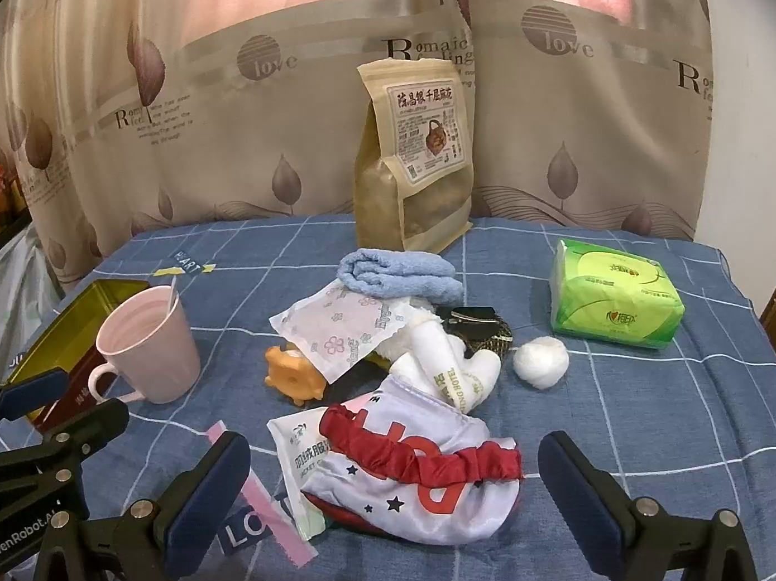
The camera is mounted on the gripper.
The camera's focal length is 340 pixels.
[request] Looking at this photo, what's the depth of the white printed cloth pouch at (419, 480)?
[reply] 17.4 centimetres.
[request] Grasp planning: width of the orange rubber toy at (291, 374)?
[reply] 5.2 centimetres.
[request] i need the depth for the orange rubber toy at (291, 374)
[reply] 24.4 centimetres.
